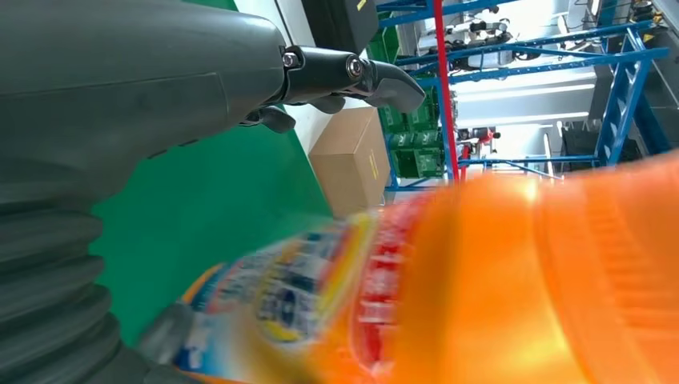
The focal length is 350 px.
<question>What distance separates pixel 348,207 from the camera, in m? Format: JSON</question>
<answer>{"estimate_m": 0.883}</answer>
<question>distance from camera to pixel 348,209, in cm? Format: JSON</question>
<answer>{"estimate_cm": 88.5}</answer>
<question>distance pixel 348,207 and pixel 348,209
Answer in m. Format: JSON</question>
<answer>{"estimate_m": 0.005}</answer>
